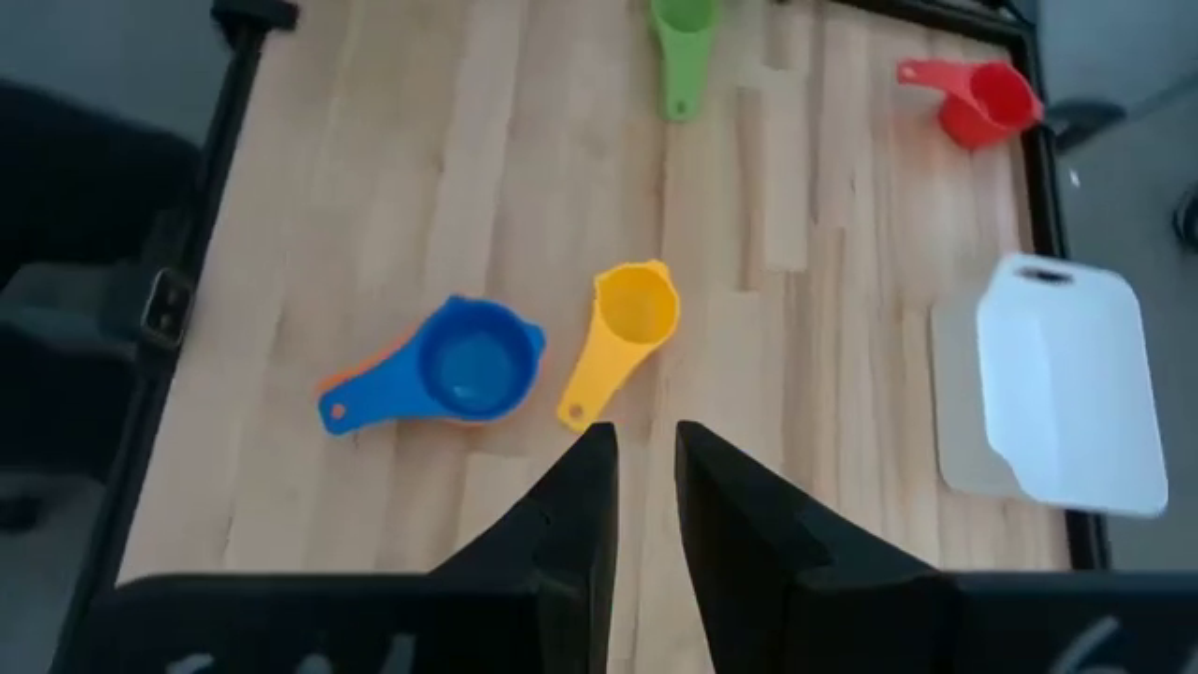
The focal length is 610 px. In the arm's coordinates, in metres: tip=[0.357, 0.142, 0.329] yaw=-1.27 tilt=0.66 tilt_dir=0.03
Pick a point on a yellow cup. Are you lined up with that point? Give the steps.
Yellow cup: pixel (633, 309)
Where the gripper would land if it went straight down: (511, 497)
Offset right in the picture ≈ 0.085 m
Offset up in the picture ≈ 0.138 m
Picture right, in the arm's axes = (cos(yaw), sin(yaw)) = (cos(-1.27), sin(-1.27)) = (0.296, -0.955)
Picture up, in the arm's axes = (-sin(yaw), cos(yaw)) = (0.955, 0.296)
Move = offset right × picture right + offset up × picture up = 0.085 × (0.296, -0.955) + 0.138 × (0.955, 0.296) = (0.157, -0.040) m
Goal = tip + move = (0.357, 0.142) + (0.157, -0.040) = (0.514, 0.102) m
Length of the move = √(0.157² + (-0.040)²) = 0.162 m
Lined up (within 0.02 m)? 0.162 ≥ 0.02, so no
